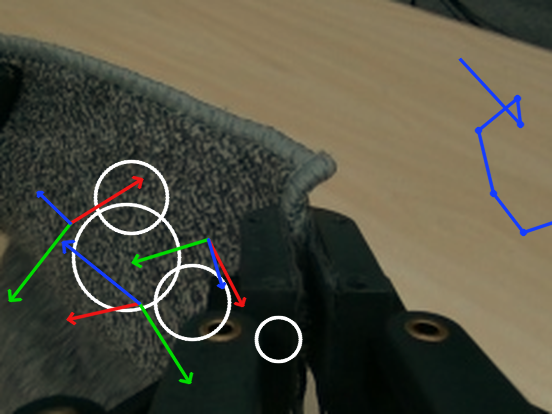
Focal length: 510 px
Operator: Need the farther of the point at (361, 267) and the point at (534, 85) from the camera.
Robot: The farther one is the point at (534, 85).
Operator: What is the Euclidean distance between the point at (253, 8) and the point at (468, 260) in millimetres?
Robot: It comes to 258 mm.
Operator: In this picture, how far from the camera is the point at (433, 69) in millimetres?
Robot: It's roughly 341 mm from the lens.
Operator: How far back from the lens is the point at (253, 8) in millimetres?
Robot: Looks like 396 mm.
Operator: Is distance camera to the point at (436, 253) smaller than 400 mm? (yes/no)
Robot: Yes
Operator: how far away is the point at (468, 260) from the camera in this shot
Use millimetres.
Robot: 246 mm from the camera.
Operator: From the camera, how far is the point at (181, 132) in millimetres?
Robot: 111 mm from the camera.
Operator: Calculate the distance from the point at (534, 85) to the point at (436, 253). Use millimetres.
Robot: Somewhere around 152 mm.
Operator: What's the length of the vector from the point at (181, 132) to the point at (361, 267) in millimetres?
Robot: Around 53 mm.
